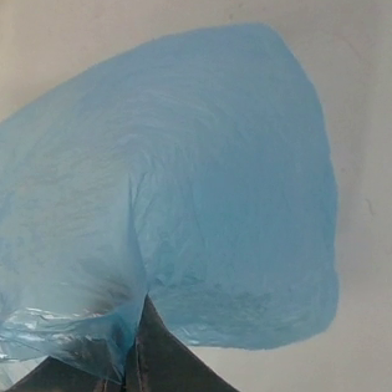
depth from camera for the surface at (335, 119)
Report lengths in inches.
20.4 inches.

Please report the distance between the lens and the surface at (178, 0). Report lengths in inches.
22.3 inches.

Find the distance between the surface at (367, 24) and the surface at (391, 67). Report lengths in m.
0.049 metres.

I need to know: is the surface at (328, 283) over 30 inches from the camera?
No.

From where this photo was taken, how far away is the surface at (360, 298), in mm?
478 millimetres.

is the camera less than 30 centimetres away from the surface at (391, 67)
No.

